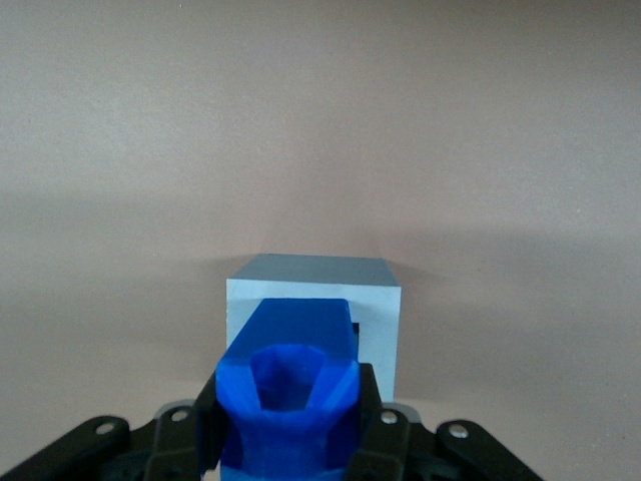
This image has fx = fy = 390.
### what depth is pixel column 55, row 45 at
Approx. 26.1 cm

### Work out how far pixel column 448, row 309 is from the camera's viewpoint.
Approx. 28.1 cm

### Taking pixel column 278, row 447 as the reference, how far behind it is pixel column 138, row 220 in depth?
Approx. 16.7 cm

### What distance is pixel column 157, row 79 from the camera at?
Approx. 26.2 cm

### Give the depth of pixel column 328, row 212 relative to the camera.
Approx. 27.3 cm

